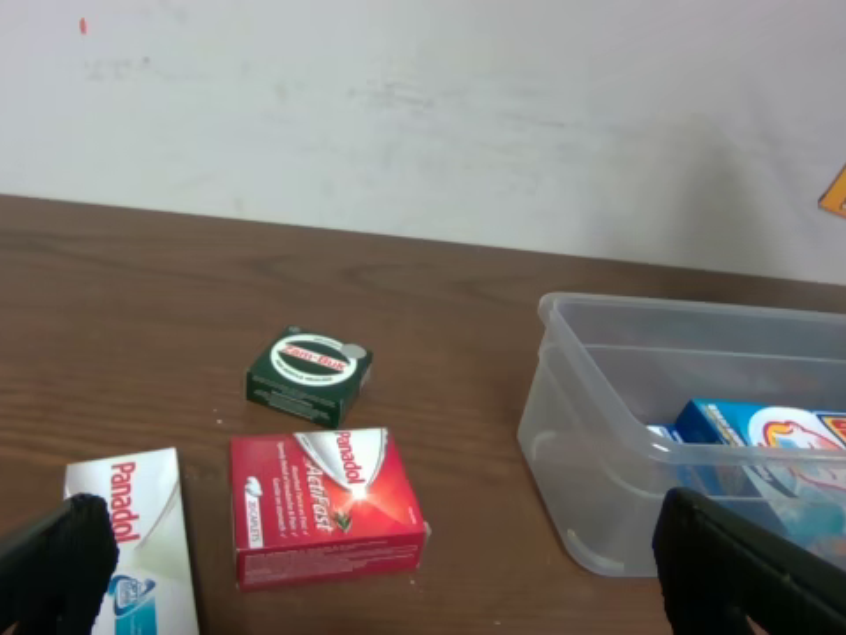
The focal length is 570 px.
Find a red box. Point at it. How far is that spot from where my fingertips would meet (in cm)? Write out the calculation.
Where the fingertips would meet: pixel (366, 522), depth ~ 9.5 cm
Red box: pixel (328, 522), depth ~ 26.1 cm
Ahead = object depth - fingertip depth = 26.1 - 9.5 = 16.6 cm
Right of the fingertips ~ -1.9 cm
Down from the fingertips ~ 5.9 cm
Total distance = sqrt(ahead**2 + right**2 + down**2) = sqrt(16.6**2 + (-1.9)**2 + 5.9**2) = 17.7 cm
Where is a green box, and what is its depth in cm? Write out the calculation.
Pixel: (309, 373)
Edge pixels: (257, 356), (359, 392)
Size in the image = sqrt((359 - 257)**2 + (392 - 356)**2) = 108 px
Actual size ~ 6.9 cm
Depth = focal length * actual size / size in the image = 570 * 6.9 / 108 = 36.4 cm
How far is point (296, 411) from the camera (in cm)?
35.9
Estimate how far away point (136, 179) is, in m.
0.577
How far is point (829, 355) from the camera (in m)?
0.381
